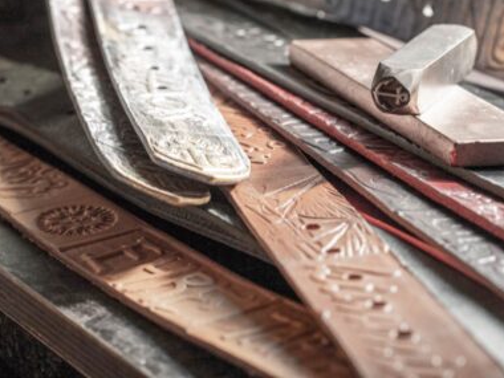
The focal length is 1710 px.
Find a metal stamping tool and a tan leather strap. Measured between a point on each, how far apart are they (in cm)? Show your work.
Metal stamping tool: at (425, 69), depth ≈ 72.6 cm
Tan leather strap: at (344, 265), depth ≈ 66.7 cm
Gap in the image plane ≈ 8.6 cm
Depth gap = 72.6 - 66.7 = 5.9 cm
Total distance = √(gap in the image plane² + depth gap²) = √(8.6² + 5.9²) = 10.4 cm
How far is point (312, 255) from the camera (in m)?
0.67
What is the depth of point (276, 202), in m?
0.71
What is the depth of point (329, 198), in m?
0.71
